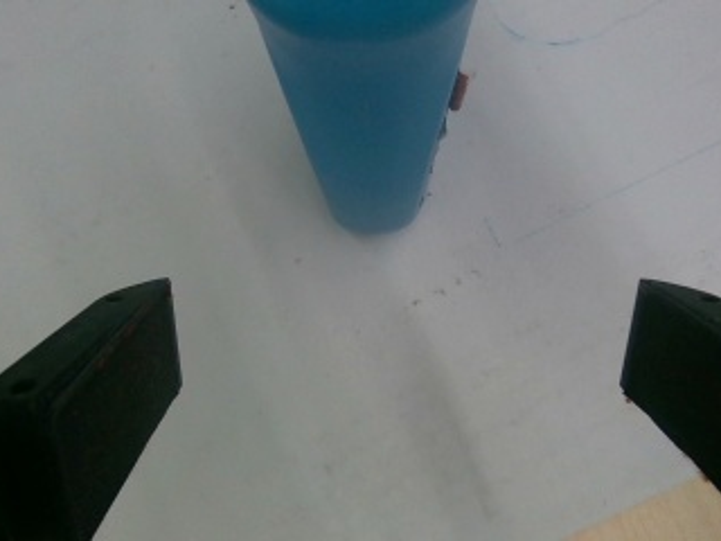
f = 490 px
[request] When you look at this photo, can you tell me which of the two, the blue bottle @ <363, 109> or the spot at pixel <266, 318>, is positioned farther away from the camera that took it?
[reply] The spot at pixel <266, 318>
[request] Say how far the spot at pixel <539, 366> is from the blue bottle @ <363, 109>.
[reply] 15.6 centimeters
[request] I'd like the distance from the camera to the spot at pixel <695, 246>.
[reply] 21.9 centimeters
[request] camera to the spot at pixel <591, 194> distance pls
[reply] 22.5 centimeters
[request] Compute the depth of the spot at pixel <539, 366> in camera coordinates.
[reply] 21.4 centimeters
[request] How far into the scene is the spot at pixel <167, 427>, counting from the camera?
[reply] 21.7 centimeters
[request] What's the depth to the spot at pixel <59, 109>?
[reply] 24.0 centimeters
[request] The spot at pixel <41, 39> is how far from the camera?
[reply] 24.6 centimeters
